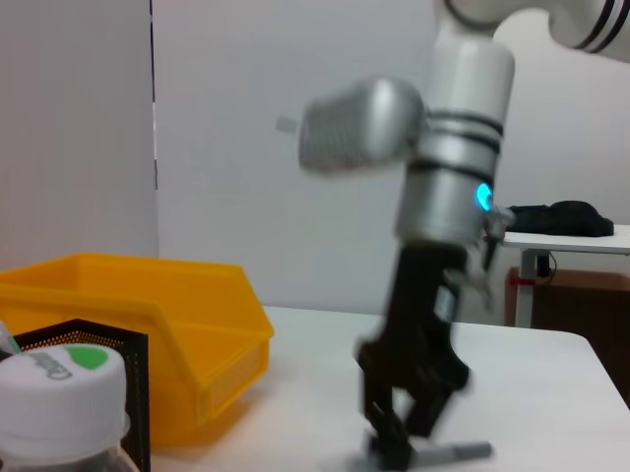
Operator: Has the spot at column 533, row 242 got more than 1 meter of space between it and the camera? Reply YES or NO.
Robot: YES
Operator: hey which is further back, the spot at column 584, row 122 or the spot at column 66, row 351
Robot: spot at column 584, row 122
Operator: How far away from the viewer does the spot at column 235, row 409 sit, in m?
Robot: 0.535
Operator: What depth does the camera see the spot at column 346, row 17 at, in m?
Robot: 0.797
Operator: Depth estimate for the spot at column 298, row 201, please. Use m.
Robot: 0.858
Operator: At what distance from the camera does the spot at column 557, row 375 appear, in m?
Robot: 0.623
